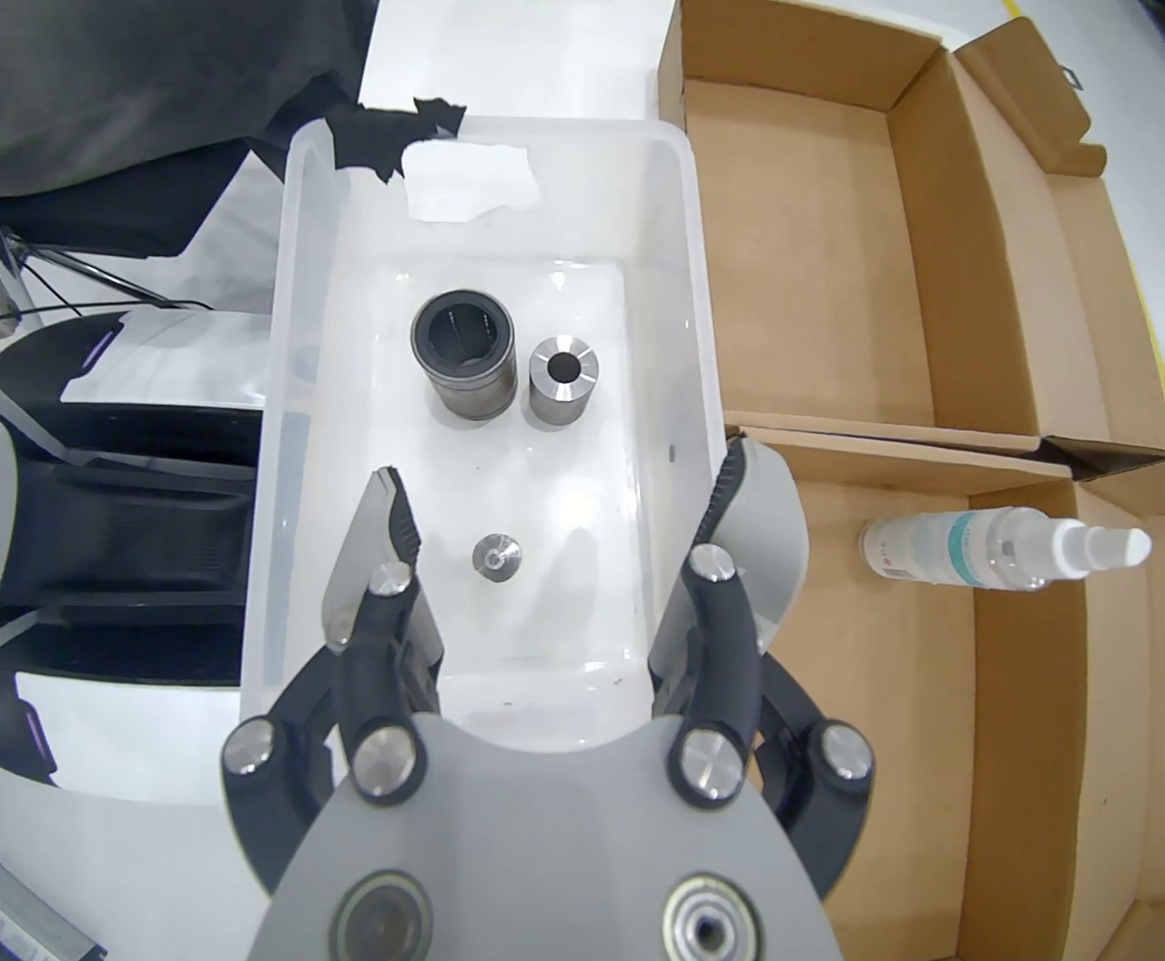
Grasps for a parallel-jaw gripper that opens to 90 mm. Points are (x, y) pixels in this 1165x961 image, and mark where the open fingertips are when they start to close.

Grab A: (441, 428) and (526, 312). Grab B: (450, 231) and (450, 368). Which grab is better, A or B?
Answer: A

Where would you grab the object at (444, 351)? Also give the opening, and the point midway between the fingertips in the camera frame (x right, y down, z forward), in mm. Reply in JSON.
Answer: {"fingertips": [[405, 405], [532, 313]], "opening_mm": 89, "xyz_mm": [-57, -60, 245]}

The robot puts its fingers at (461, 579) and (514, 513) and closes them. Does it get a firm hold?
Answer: Yes

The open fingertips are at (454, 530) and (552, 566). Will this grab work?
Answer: Yes

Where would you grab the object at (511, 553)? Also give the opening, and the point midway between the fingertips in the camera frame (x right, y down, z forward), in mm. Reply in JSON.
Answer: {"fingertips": [[463, 532], [540, 578]], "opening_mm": 52, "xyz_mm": [-41, 54, 257]}

